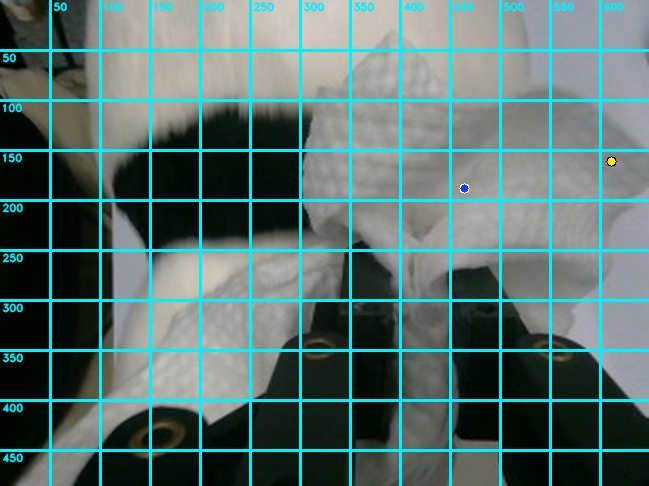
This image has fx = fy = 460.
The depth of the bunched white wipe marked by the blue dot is nine centimetres.
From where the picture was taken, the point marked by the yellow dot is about eight centimetres away.
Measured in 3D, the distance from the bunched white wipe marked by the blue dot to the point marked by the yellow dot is three centimetres.
